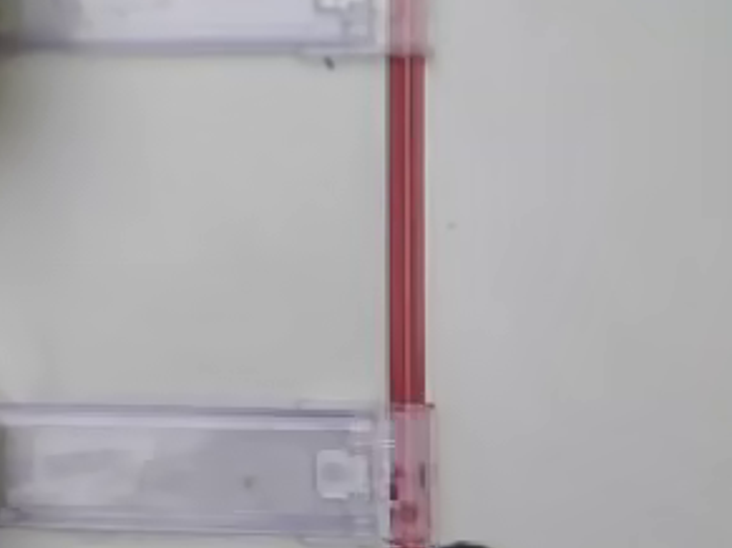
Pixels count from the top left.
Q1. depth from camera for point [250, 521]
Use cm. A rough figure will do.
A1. 33 cm.

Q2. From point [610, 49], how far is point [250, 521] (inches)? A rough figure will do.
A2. 6 in.

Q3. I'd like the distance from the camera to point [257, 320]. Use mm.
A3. 337 mm.

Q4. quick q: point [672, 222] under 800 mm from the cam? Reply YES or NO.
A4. YES.

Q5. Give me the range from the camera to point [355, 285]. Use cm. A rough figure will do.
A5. 34 cm.

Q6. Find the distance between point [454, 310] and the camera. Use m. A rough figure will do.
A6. 0.34 m.

